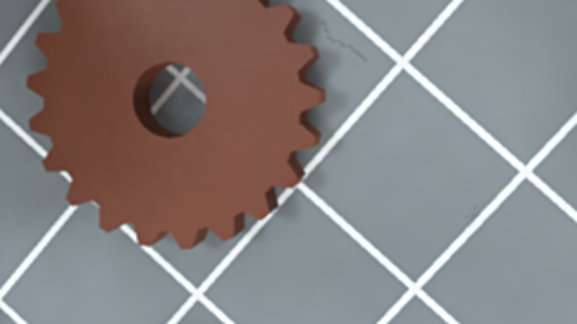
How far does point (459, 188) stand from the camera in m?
0.13

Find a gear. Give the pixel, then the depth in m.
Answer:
(124, 70), 0.130 m

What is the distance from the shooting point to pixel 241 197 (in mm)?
129

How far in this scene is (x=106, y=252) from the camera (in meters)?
0.14

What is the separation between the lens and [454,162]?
0.425 ft

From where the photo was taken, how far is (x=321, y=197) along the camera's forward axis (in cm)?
13.4

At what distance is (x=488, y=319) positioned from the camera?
0.13 m

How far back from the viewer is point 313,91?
0.409 feet
